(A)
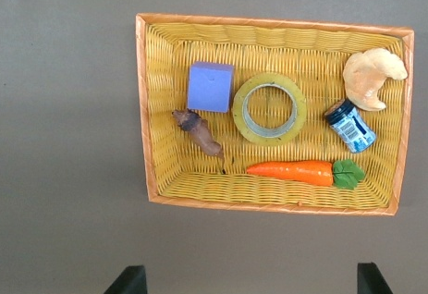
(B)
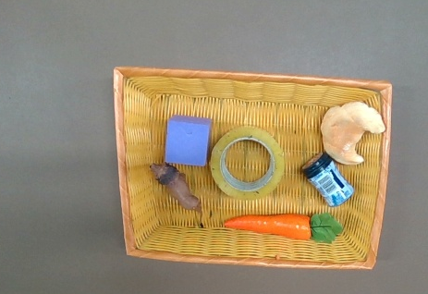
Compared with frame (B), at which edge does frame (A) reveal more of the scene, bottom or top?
Bottom
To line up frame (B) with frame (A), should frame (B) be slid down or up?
Up
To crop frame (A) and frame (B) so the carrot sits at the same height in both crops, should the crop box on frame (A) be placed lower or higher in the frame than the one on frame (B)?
Higher
